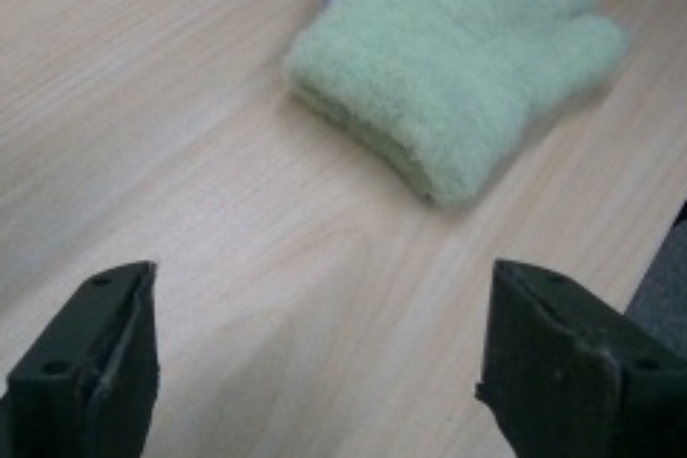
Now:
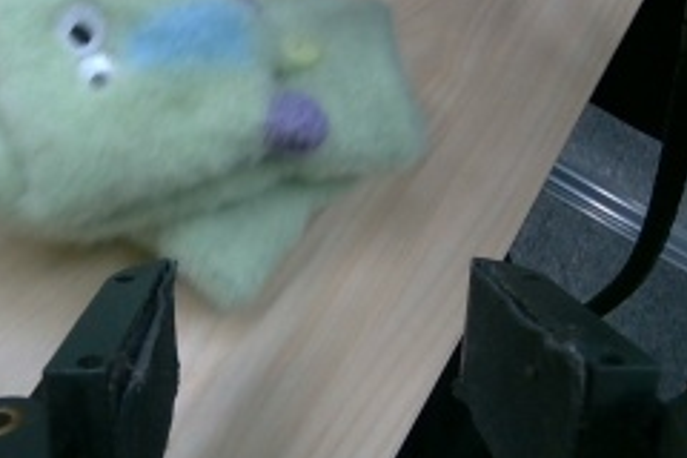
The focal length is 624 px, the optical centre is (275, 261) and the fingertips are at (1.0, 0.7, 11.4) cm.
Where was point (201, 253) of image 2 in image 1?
[446, 144]
